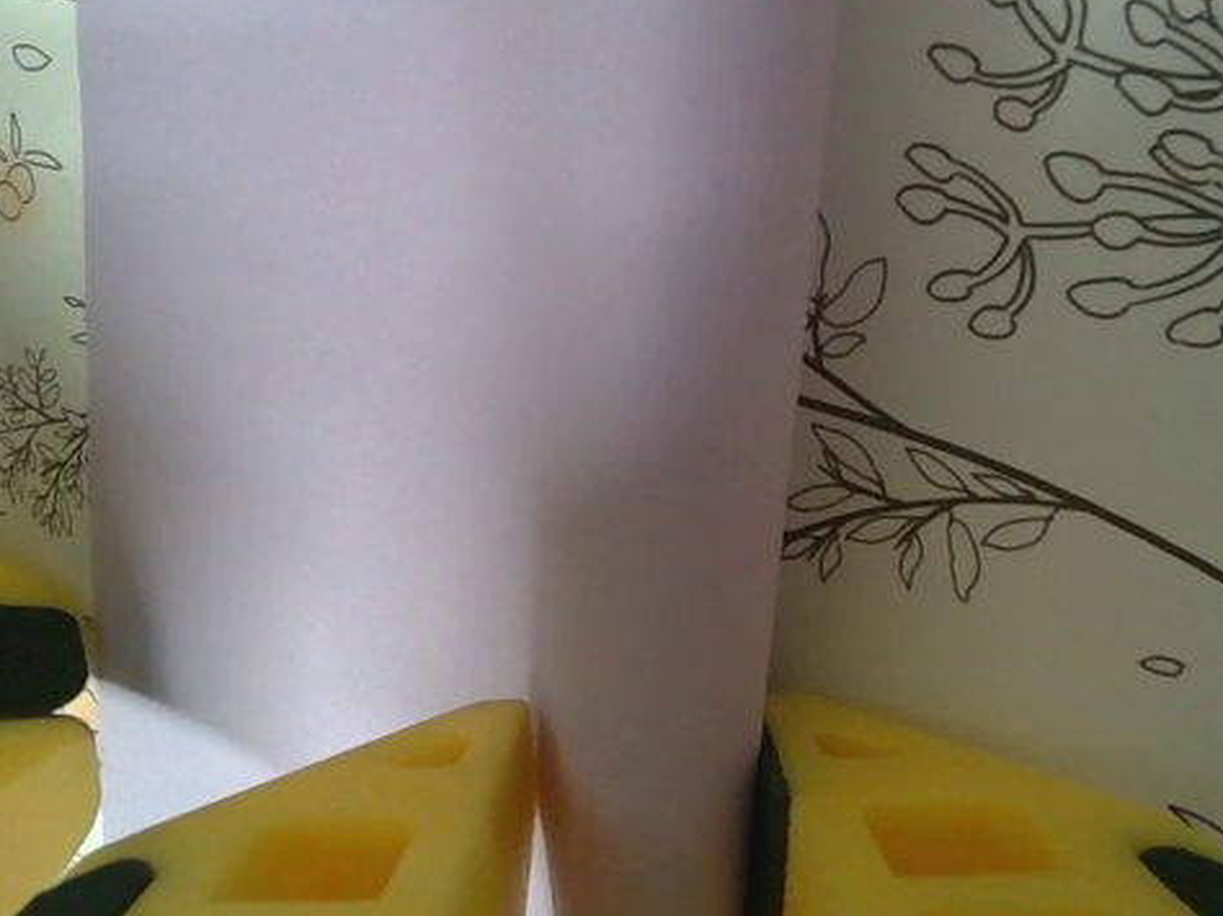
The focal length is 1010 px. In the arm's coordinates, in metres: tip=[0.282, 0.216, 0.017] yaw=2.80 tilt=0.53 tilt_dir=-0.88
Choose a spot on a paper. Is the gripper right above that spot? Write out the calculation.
Paper: at (455, 24)
Going straight down, the gripper lands at: (639, 741)
Error right in the image ~ -0.017 m
Error up in the image ~ 0.065 m
Image right, in the arm's axes = (cos(yaw), sin(yaw)) = (cos(2.80), sin(2.80)) = (-0.942, 0.335)
Image up, in the arm's axes = (-sin(yaw), cos(yaw)) = (-0.335, -0.942)
Move = error right * image right + error up * image up = -0.017 * (-0.942, 0.335) + 0.065 * (-0.335, -0.942) = (-0.006, -0.067) m
Target = tip + move = (0.282, 0.216) + (-0.006, -0.067) = (0.276, 0.149) m
Length of the move = sqrt((-0.006)**2 + (-0.067)**2) = 0.067 m
Lined up (within 0.02 m)? 0.067 >= 0.02, so no
